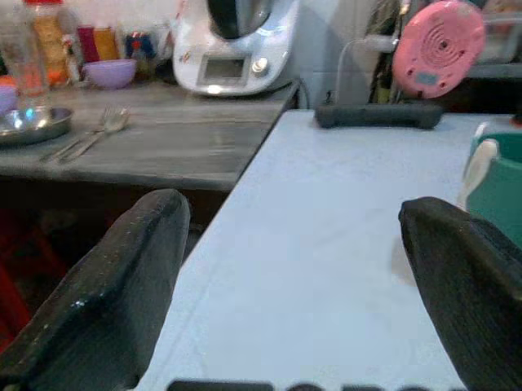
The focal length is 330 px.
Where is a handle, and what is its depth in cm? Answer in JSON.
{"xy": [422, 116], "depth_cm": 52.7}
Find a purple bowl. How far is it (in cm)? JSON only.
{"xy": [115, 73], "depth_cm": 89.9}
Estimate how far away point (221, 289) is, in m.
0.236
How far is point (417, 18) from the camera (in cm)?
53.7
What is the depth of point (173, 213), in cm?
8.5
